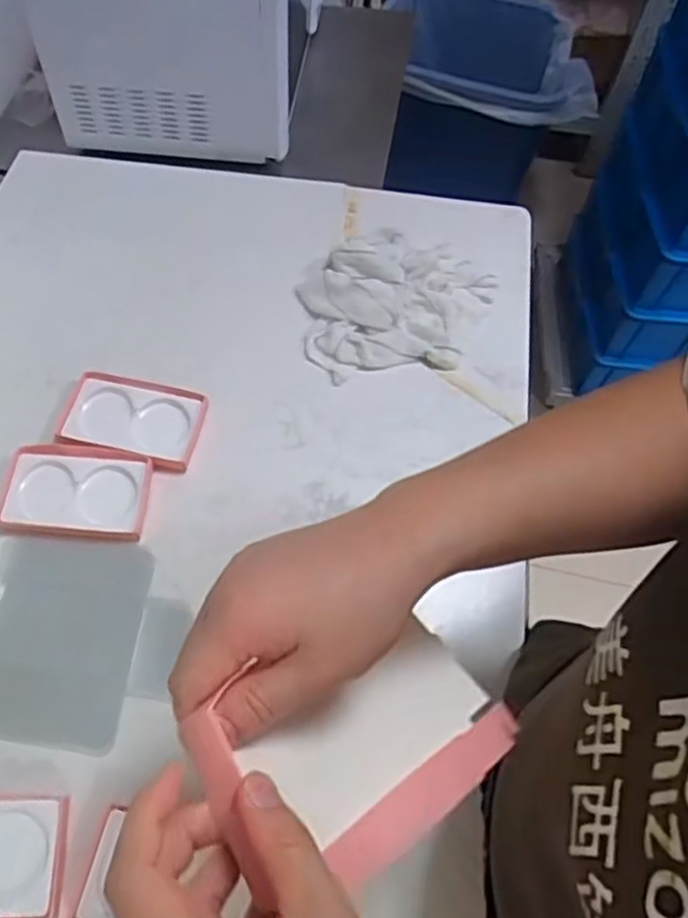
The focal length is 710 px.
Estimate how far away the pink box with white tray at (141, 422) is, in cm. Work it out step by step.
Edge pixels: (69, 401), (199, 436)
Real span ≈ 14.4 cm
Span in pixels = √((199 - 69)² + (436 - 401)²) = 135 px
Depth = focal length × real span / span in pixels = 710 × 14.4 / 135 = 75.7 cm
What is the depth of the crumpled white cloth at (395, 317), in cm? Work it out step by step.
Edge pixels: (295, 288), (496, 286)
Real span ≈ 23.6 cm
Span in pixels = √((496 - 295)² + (288 - 286)²) = 201 px
Depth = focal length × real span / span in pixels = 710 × 23.6 / 201 = 83.4 cm
